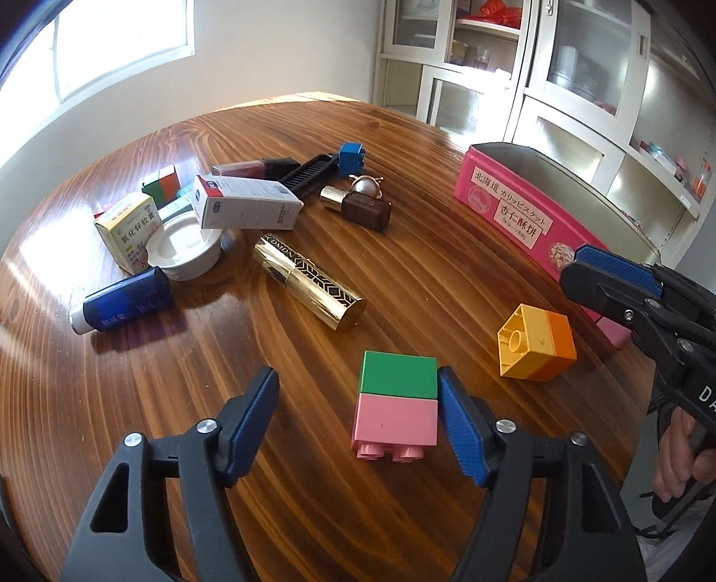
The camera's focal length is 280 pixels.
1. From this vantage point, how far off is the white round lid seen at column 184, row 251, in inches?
6.3
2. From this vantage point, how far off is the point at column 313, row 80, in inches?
41.3
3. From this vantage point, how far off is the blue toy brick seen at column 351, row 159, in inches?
9.9
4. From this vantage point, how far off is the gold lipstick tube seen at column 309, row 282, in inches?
5.8
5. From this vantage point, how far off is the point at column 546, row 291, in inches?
7.4
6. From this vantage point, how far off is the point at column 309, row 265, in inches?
6.1
